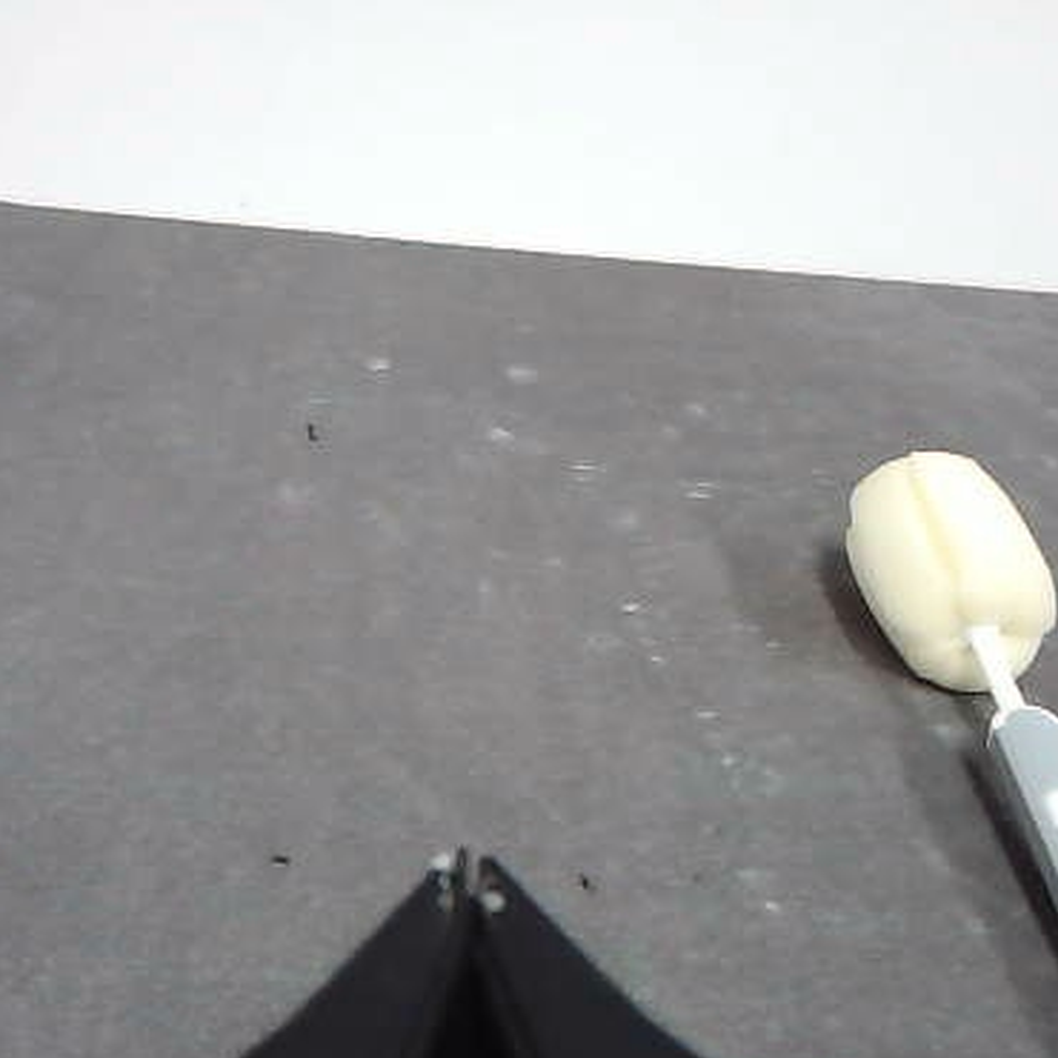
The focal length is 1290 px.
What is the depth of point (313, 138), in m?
0.688
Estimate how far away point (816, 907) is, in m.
0.310
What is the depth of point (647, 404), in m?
0.564
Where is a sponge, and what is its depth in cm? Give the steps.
Pixel: (945, 553)
Opposite edges: (871, 608), (1027, 530)
Size in pixels = √((1027 − 871)² + (608 − 530)²) = 174 px
Real size ≈ 5.1 cm
Depth = focal length × real size / size in pixels = 1290 × 5.1 / 174 = 37.8 cm
